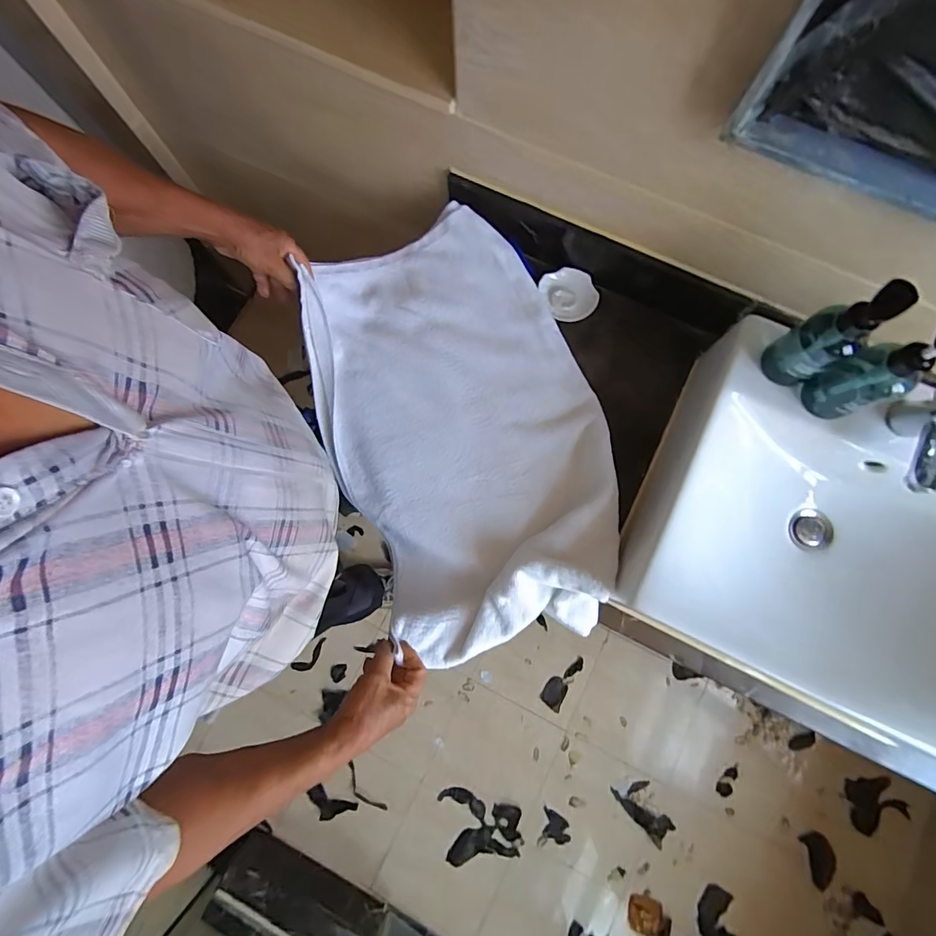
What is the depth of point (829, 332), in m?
0.547
